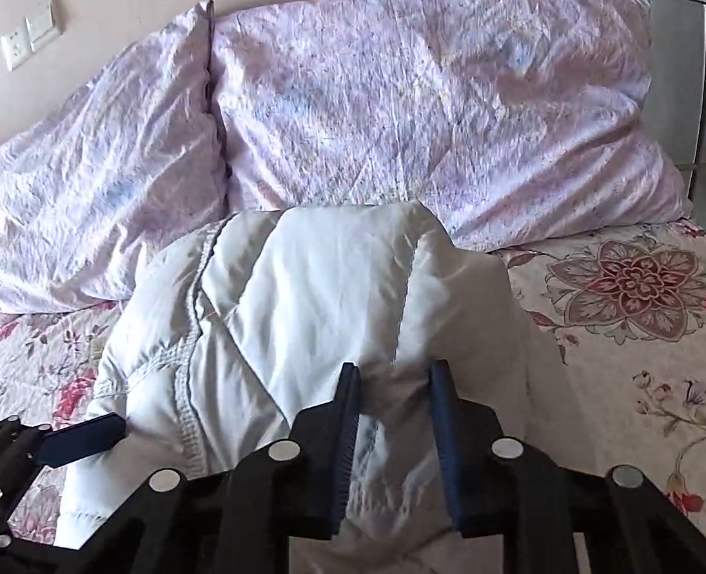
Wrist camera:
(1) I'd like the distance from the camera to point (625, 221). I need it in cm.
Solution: 37.5
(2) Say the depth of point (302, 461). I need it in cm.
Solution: 7.6
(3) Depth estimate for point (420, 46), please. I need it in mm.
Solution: 349
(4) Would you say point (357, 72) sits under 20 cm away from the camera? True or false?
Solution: false
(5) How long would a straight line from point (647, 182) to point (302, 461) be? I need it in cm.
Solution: 46.2
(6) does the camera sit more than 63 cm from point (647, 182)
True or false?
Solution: false
